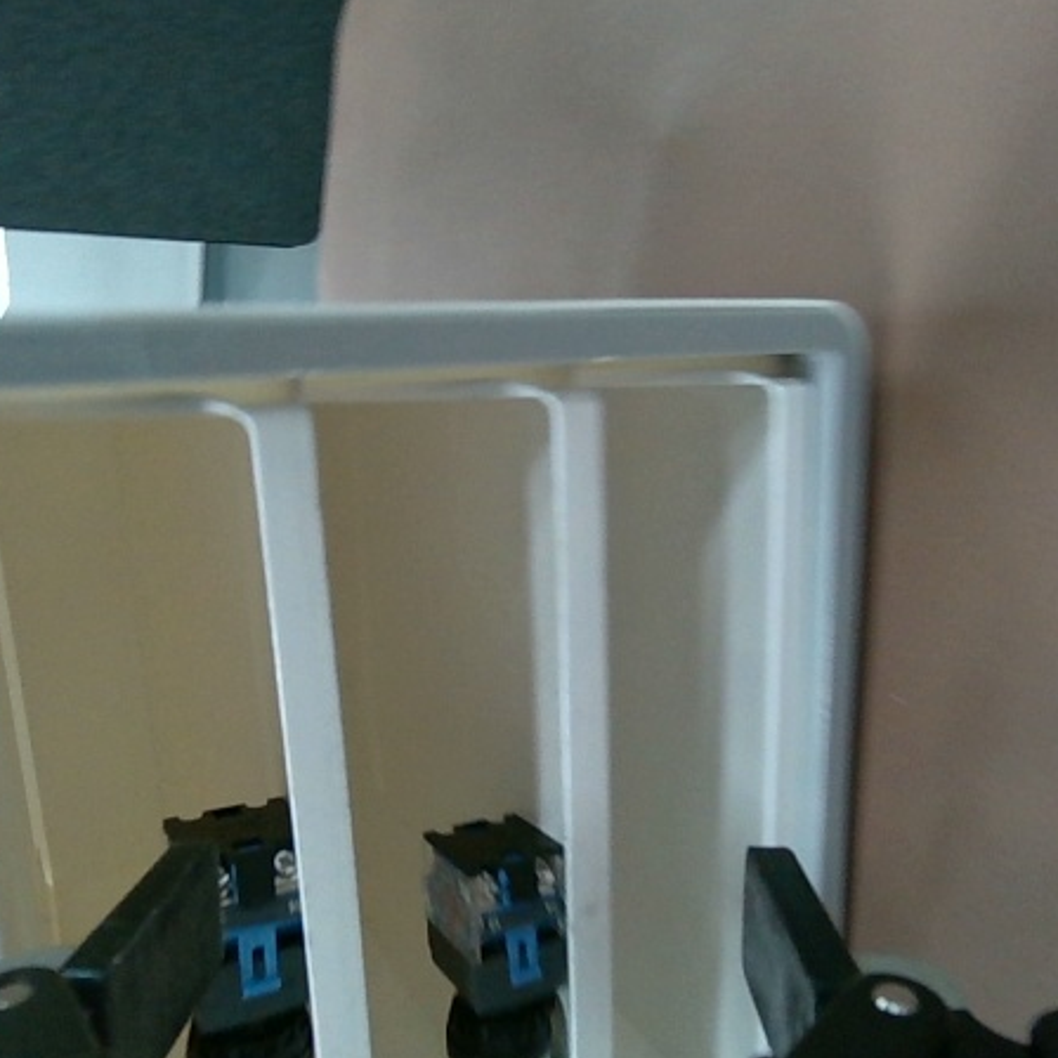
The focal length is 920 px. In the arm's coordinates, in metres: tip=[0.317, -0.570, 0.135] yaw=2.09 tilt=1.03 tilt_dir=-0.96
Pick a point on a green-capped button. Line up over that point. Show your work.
Green-capped button: pixel (490, 924)
Going straight down, the gripper lands at: (962, 739)
Offset right in the picture: about -0.055 m
Offset up in the picture: about -0.044 m
Picture right, in the arm's axes = (cos(yaw), sin(yaw)) = (cos(2.09), sin(2.09)) = (-0.496, 0.868)
Picture up, in the arm's axes = (-sin(yaw), cos(yaw)) = (-0.868, -0.496)
Move = offset right * picture right + offset up * picture up = -0.055 * (-0.496, 0.868) + (-0.044) * (-0.868, -0.496) = (0.065, -0.026) m
Goal = tip + move = (0.317, -0.570) + (0.065, -0.026) = (0.382, -0.596) m
Distance to move = sqrt(0.065^2 + (-0.026)^2) = 0.070 m
Already lined up (within 0.02 m)? 0.070 >= 0.02, so no
